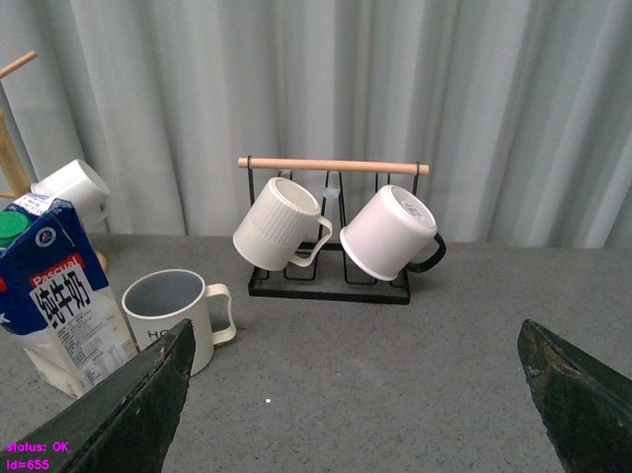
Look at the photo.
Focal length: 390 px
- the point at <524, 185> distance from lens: 26.4 inches
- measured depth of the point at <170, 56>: 22.7 inches
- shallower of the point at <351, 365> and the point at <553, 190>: The point at <351, 365>
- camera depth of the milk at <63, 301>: 12.7 inches
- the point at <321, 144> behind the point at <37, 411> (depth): 8.7 inches
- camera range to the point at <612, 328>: 19.8 inches
